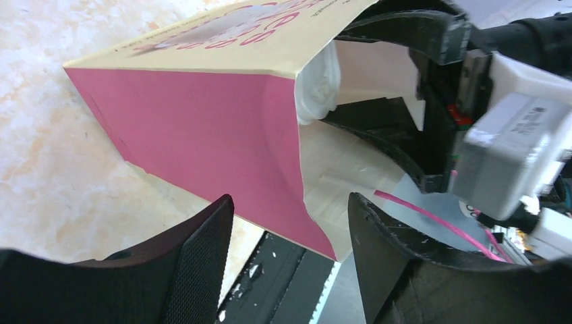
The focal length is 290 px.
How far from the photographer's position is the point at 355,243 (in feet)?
0.43

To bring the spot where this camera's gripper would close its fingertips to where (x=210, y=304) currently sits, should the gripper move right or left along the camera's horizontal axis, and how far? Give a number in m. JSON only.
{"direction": "left", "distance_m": 0.029}

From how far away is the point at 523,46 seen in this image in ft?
0.54

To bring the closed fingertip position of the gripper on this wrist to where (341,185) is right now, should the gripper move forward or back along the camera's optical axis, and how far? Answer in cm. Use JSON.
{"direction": "forward", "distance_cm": 7.4}

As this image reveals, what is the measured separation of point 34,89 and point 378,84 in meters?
0.34

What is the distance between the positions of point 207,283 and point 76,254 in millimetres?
254

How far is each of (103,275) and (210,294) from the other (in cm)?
6.7

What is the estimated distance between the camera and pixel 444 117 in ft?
0.58

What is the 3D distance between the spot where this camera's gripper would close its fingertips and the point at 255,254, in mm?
252

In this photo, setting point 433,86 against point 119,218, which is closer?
point 433,86

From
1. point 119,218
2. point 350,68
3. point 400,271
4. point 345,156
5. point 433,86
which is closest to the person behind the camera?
point 400,271

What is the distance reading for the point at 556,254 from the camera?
0.413 feet

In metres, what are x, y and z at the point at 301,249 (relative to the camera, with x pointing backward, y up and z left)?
(-0.412, -0.123, -0.016)

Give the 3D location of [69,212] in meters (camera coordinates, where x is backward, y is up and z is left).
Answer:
(-0.282, -0.049, 0.217)

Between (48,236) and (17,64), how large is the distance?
0.17 metres

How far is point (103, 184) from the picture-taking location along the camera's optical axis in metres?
0.30

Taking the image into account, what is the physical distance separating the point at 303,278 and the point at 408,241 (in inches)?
13.52

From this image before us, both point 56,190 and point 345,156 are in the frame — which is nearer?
point 345,156

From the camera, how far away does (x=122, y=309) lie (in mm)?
55

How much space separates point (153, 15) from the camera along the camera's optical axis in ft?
1.24

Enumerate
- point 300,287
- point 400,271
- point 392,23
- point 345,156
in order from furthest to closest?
1. point 300,287
2. point 345,156
3. point 392,23
4. point 400,271

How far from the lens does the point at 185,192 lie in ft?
1.14

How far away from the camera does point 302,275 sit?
1.311 feet

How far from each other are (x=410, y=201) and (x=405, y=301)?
533 millimetres

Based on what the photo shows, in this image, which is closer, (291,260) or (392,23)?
(392,23)

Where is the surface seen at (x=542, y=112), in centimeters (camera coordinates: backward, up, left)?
(-11.3, 1.9, -9.9)

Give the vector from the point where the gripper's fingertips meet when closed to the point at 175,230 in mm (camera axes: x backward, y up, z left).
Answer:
(53, -3, 38)
